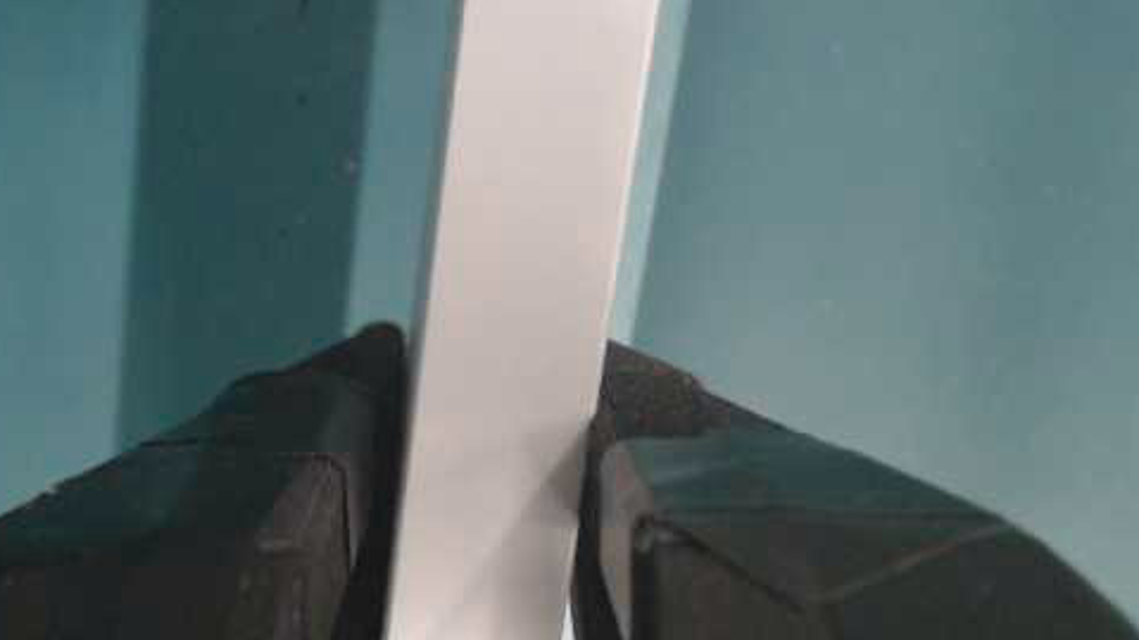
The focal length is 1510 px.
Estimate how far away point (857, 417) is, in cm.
22.7
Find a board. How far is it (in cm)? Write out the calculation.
Location: (538, 255)
Endpoints: (434, 252), (613, 277)
Size in pixels = √((613 - 434)² + (277 - 252)²) = 181 px
Physical size ≈ 1.4 cm
Depth = focal length · physical size / size in pixels = 1510 · 1.4 / 181 = 11.7 cm
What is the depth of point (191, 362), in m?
0.218
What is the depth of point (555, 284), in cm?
11.7
